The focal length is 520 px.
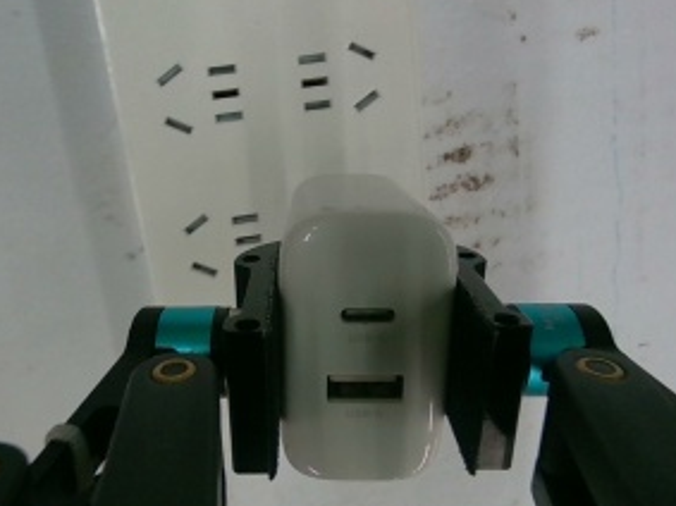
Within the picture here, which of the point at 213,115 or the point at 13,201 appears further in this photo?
the point at 13,201

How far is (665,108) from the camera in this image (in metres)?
0.20

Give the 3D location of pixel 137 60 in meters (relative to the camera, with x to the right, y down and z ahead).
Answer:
(-0.054, -0.052, 0.136)

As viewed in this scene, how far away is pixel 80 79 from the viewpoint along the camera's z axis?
0.526ft

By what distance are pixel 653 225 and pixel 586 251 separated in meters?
0.03

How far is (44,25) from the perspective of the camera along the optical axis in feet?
0.51

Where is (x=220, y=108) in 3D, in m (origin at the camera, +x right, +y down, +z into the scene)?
(-0.033, -0.040, 0.143)

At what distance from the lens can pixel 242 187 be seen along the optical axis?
14.9cm

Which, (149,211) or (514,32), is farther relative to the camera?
(514,32)

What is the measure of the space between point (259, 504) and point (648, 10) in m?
0.23

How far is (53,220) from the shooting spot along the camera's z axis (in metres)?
0.17

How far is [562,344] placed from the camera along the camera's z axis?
0.09m

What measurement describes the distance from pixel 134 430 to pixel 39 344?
14.6cm

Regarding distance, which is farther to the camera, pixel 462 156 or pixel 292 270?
pixel 462 156

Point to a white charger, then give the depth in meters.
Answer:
(369, 328), 0.089 meters

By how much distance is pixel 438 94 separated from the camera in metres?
0.18

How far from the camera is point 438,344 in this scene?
3.61 inches
